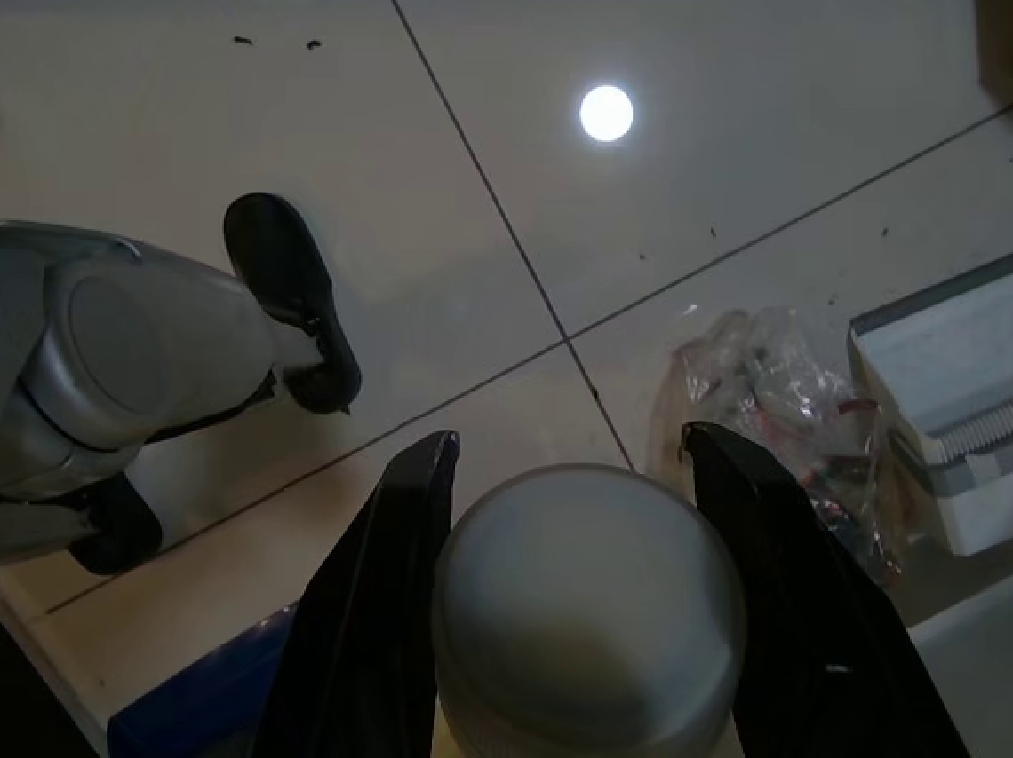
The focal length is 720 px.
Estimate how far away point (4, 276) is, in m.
0.222
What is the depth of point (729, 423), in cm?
55.8
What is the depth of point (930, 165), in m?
0.581
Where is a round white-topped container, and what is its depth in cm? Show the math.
Position in the image: (587, 607)
Endpoints: (432, 610), (745, 610)
Span in pixels = 745 - 432 = 313 px
True span ≈ 3.6 cm
Depth = focal length · true span / span in pixels = 720 · 3.6 / 313 = 8.3 cm
